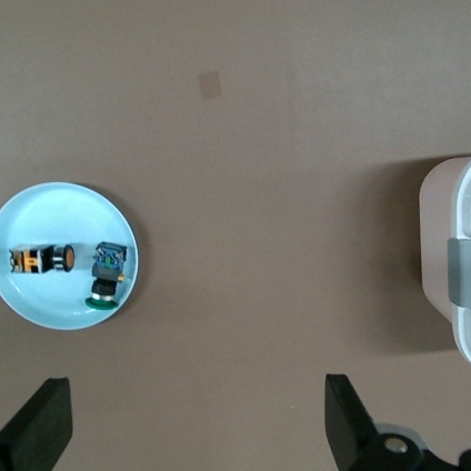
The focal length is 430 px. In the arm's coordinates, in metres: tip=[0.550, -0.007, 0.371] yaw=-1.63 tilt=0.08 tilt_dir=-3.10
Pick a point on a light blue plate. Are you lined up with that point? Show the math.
Light blue plate: at (50, 213)
Spot straight below the gripper: (217, 219)
Error right in the image ≈ -0.206 m
Error up in the image ≈ 0.012 m
Image right, in the arm's axes = (cos(yaw), sin(yaw)) = (cos(-1.63), sin(-1.63)) = (-0.059, -0.998)
Image up, in the arm's axes = (-sin(yaw), cos(yaw)) = (0.998, -0.059)
Move = error right × image right + error up × image up = -0.206 × (-0.059, -0.998) + 0.012 × (0.998, -0.059) = (0.024, 0.205) m
Goal = tip + move = (0.550, -0.007) + (0.024, 0.205) = (0.574, 0.198) m
Length of the move = √(0.024² + 0.205²) = 0.206 m
Lined up (within 0.02 m)? 0.206 ≥ 0.02, so no
